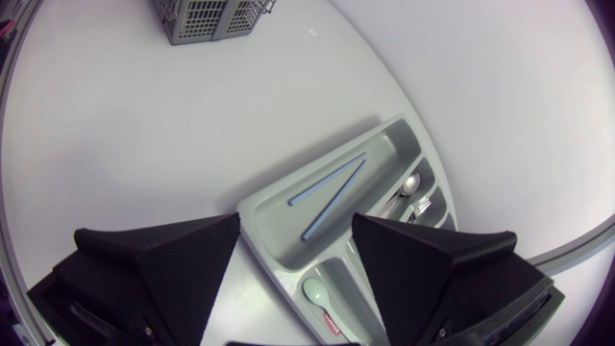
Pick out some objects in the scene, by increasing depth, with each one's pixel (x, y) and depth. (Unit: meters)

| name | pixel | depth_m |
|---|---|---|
| gray plastic basket | [184, 21] | 0.208 |
| metal spoon | [313, 289] | 0.212 |
| gray cutlery tray | [272, 228] | 0.224 |
| metal spoon | [411, 184] | 0.368 |
| metal fork | [420, 206] | 0.374 |

